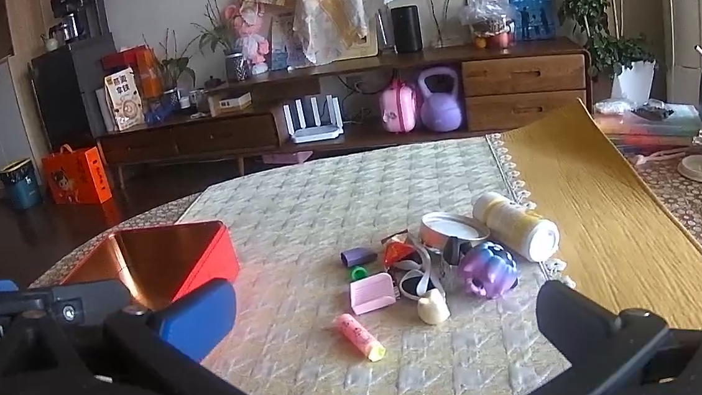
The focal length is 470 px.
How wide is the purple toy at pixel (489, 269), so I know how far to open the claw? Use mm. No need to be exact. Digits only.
52
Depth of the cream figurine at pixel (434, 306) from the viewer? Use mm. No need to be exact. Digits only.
389
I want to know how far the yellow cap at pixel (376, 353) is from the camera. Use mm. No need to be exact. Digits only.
367
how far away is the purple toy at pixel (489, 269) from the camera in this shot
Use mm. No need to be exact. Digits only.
398
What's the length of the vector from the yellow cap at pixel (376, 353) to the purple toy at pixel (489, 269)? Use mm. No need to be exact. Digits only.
122
